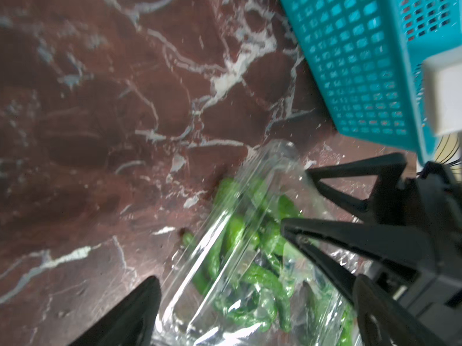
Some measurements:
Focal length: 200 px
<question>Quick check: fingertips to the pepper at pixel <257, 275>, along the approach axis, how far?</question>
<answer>About 51 mm.</answer>
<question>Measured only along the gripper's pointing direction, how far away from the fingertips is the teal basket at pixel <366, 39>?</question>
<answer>About 136 mm.</answer>
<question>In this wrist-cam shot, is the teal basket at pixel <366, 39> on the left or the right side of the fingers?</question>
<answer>Right.</answer>
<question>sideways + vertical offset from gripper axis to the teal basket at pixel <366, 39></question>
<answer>Right: 95 mm, up: 106 mm.</answer>
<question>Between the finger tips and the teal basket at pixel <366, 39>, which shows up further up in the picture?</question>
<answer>The teal basket at pixel <366, 39>.</answer>
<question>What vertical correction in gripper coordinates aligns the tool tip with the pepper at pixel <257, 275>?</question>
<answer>Down: 63 mm.</answer>
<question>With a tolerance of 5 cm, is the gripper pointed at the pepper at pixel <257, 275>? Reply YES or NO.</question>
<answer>NO.</answer>
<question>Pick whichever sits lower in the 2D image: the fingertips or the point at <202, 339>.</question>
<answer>The point at <202, 339>.</answer>
